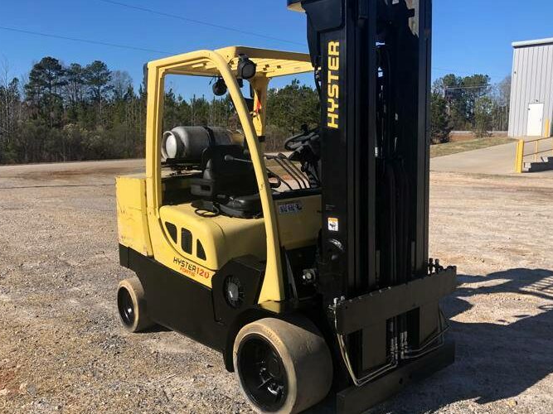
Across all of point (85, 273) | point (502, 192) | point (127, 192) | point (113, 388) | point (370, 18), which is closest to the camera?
point (370, 18)

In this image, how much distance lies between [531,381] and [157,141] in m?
3.44

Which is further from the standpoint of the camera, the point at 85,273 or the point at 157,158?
the point at 85,273

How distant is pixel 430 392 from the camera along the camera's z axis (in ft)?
13.0

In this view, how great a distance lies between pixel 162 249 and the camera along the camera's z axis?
4.47 meters

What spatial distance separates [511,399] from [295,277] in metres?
1.75

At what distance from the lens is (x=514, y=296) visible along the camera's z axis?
6413 mm

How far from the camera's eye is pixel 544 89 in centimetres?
3962

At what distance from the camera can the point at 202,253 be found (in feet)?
13.2

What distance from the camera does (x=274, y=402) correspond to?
11.8 feet

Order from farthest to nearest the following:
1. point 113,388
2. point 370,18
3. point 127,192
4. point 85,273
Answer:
point 85,273 → point 127,192 → point 113,388 → point 370,18

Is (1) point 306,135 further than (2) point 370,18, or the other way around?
(1) point 306,135

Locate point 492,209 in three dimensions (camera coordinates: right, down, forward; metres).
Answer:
(5.27, 0.07, 13.42)

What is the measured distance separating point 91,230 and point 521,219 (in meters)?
8.97

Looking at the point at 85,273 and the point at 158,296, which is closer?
the point at 158,296

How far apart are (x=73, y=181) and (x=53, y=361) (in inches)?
702

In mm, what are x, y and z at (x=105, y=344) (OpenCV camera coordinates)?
(-1557, 1258, 4956)

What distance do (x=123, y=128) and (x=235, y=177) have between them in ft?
133

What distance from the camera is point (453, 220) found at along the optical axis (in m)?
11.8

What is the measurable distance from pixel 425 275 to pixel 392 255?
453 millimetres

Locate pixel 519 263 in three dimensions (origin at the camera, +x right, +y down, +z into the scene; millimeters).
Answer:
(3488, 816, 7923)

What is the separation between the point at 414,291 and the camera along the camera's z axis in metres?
3.68

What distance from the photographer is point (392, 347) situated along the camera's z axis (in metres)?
3.72
